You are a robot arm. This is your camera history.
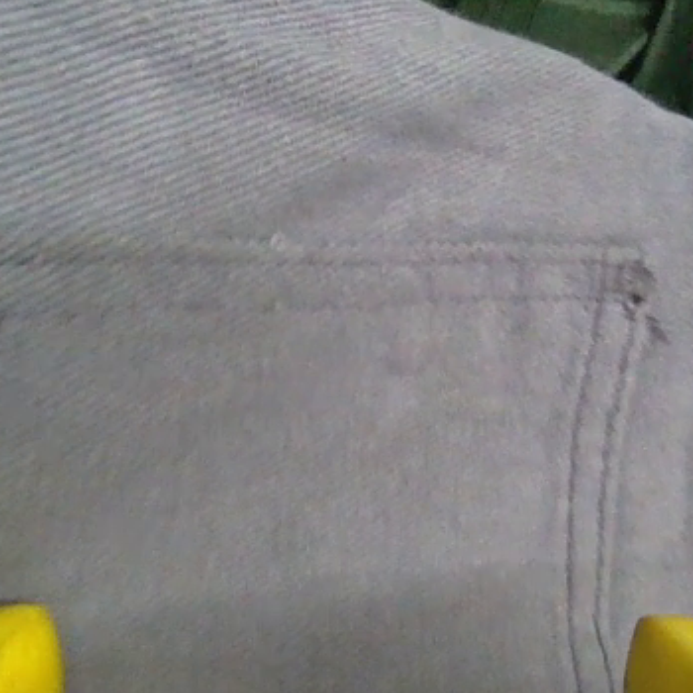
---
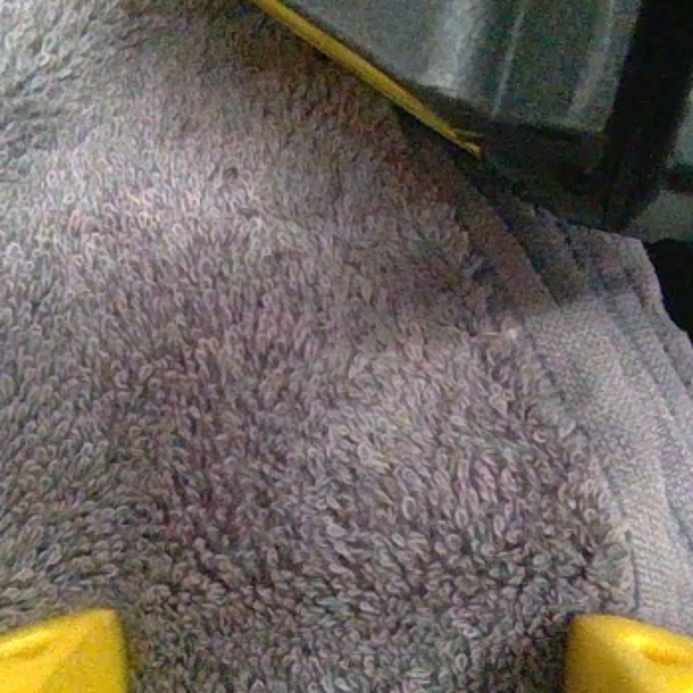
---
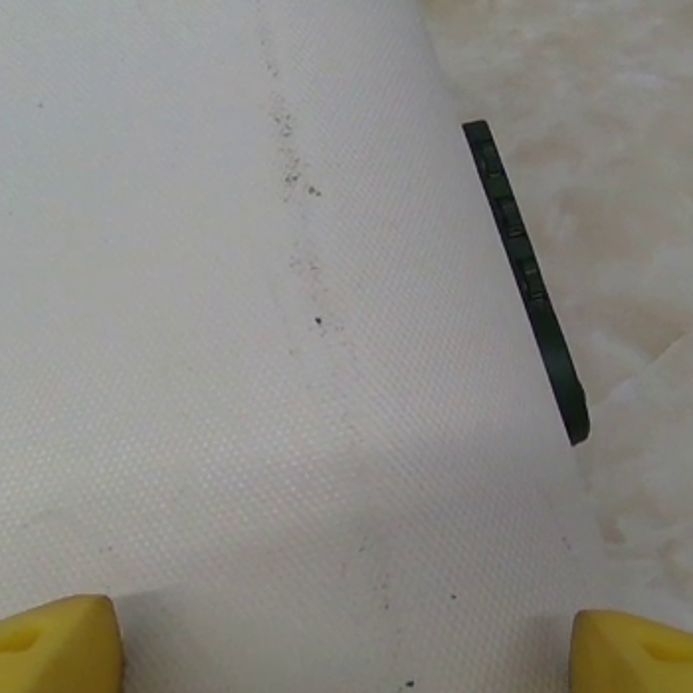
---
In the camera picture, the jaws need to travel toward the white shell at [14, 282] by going up.
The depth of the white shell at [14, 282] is 0.121 meters.
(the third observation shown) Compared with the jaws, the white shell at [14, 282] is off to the left.
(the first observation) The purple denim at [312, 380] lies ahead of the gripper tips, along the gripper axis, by 0.025 meters.
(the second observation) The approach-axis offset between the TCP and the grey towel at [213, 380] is 0.018 meters.
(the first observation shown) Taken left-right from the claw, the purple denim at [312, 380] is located 0.004 meters left.
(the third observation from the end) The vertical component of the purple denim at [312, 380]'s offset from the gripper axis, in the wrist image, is 0.024 meters up.
